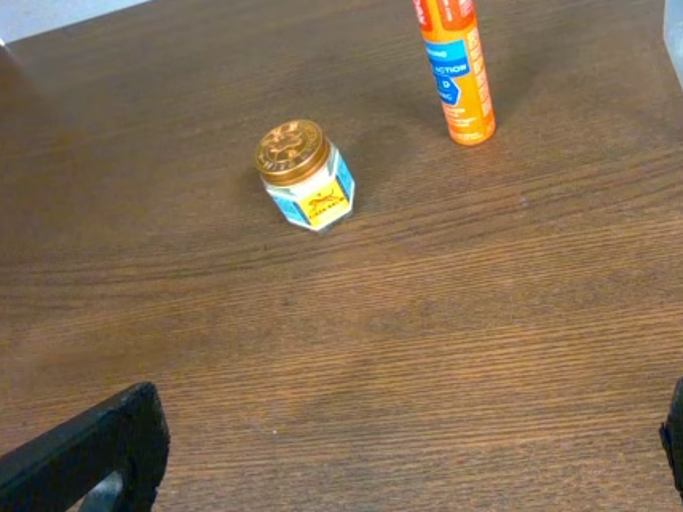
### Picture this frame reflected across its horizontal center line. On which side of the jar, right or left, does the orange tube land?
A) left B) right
B

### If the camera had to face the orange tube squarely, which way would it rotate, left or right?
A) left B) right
B

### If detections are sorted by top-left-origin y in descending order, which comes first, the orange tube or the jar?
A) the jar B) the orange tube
A

